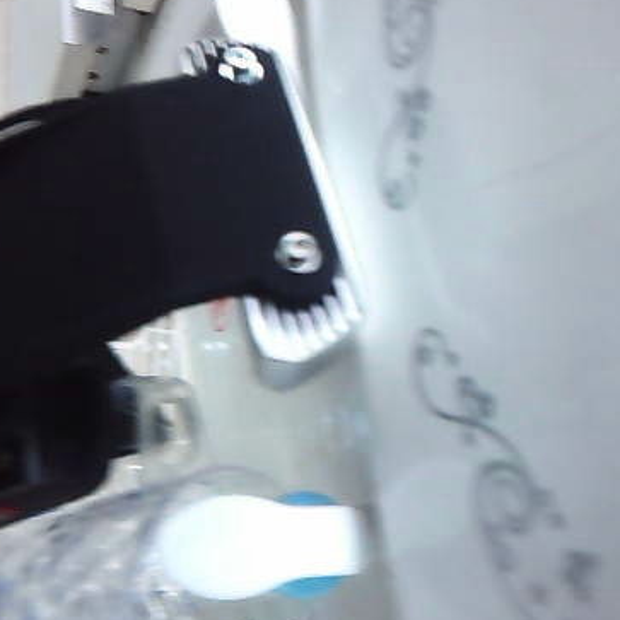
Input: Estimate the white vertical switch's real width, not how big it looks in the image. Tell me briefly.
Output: To grasp the white vertical switch, the gripper must open about 2.0 centimeters.
